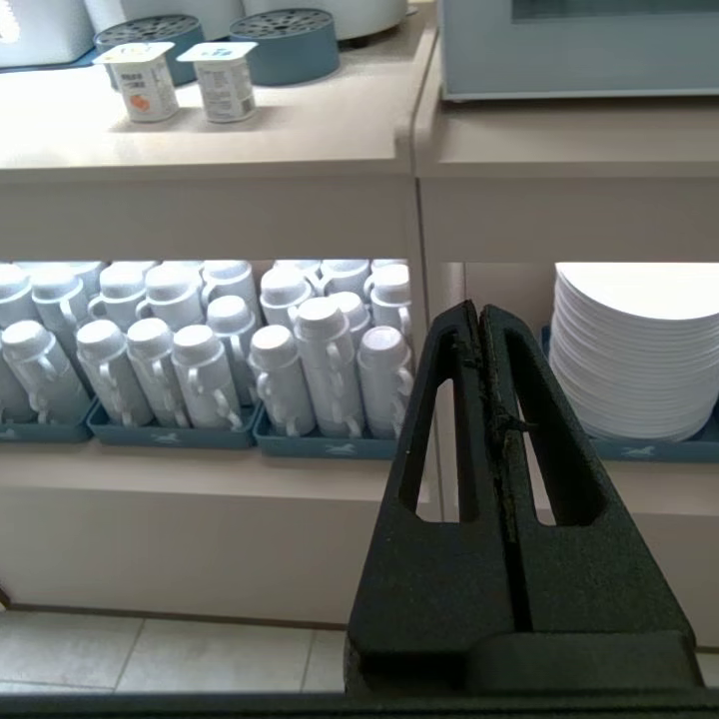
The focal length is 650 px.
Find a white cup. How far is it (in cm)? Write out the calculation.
Location: (99, 338)
Endpoints: (92, 321), (129, 427)
Span in the image = √((129 − 92)² + (427 − 321)²) = 112 px
Physical span ≈ 16.6 cm
Depth = focal length × physical span ÷ span in the image = 650 × 16.6 ÷ 112 = 96.3 cm
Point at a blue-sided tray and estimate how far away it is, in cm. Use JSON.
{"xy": [73, 432], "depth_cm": 98.4}
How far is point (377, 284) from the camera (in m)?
0.888
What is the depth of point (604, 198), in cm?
54.7
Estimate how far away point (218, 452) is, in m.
0.964
